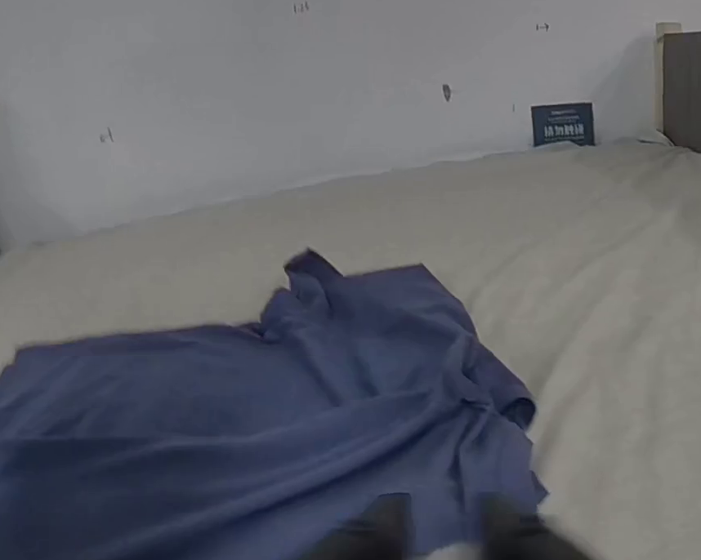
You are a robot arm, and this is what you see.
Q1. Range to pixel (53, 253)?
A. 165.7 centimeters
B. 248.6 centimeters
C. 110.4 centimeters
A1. C.

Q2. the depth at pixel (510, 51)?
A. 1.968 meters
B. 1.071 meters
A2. B.

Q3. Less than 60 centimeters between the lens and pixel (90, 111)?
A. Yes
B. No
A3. B.

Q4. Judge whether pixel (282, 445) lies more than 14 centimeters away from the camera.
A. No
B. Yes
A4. B.

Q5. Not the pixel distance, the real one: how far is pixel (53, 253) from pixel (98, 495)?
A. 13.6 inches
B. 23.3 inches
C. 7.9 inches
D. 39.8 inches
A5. D.

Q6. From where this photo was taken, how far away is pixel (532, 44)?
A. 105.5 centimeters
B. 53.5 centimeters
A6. A.

